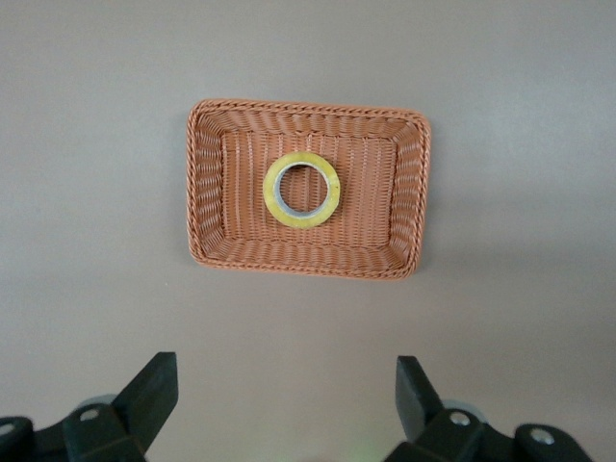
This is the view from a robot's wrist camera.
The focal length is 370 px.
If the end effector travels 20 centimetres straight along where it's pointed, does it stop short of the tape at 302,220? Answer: Yep
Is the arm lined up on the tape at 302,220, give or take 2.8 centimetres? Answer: Nope
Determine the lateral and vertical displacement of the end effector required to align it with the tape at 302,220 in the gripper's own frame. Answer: Left 0.3 centimetres and up 4.9 centimetres
